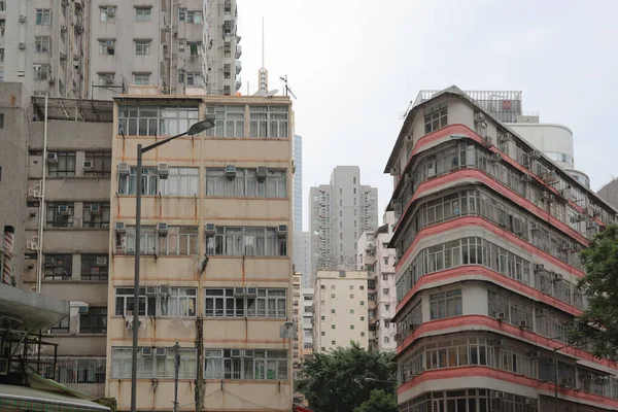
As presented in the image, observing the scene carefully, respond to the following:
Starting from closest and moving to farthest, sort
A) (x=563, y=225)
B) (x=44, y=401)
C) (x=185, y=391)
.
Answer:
1. (x=44, y=401)
2. (x=185, y=391)
3. (x=563, y=225)

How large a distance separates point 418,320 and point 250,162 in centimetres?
1138

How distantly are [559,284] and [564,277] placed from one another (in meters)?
1.51

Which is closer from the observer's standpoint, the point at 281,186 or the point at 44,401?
the point at 44,401

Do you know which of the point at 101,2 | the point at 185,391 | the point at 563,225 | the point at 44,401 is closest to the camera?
the point at 44,401

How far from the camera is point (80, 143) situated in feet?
167

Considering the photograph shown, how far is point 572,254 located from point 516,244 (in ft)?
33.4

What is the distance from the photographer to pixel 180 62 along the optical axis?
79000mm

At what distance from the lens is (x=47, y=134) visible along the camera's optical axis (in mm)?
50625

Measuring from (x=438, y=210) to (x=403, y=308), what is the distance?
8596mm

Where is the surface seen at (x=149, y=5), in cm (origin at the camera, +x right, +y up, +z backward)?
(-1093, 1376, -6975)

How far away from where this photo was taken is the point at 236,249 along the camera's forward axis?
160 ft

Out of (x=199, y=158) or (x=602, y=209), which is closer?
(x=199, y=158)

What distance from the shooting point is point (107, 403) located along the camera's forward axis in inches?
1166

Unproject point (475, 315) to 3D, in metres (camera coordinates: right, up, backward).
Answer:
(7.45, -4.92, -45.50)

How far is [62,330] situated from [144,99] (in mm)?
11947

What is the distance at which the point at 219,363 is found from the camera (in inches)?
1865

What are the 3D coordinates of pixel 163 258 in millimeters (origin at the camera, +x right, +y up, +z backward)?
(-6976, -2490, -48594)

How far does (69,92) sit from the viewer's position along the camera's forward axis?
73.3 meters

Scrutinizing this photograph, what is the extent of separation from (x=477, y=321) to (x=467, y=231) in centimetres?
414

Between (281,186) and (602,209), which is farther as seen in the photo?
(602,209)

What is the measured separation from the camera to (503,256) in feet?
158

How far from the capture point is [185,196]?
49.5 metres
